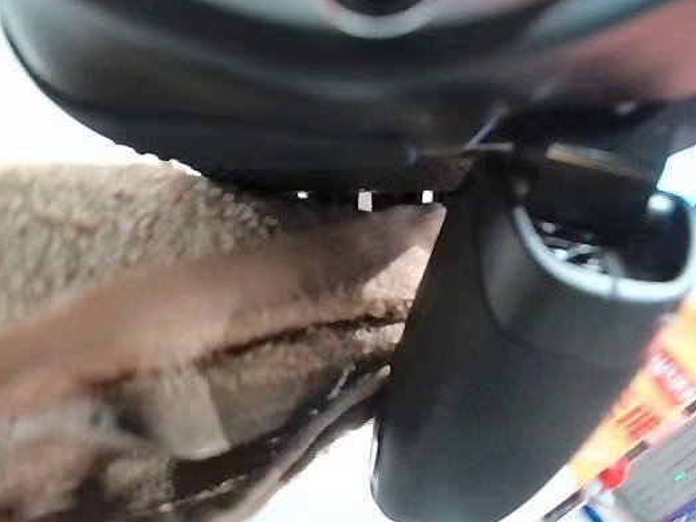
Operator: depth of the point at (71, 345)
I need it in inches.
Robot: 3.2
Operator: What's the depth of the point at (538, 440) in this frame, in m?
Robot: 0.063
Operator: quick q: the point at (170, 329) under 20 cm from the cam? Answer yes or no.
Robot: yes
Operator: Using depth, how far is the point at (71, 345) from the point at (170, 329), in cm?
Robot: 1.8
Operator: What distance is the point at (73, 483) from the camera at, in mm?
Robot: 80
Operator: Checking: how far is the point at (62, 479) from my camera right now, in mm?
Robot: 80
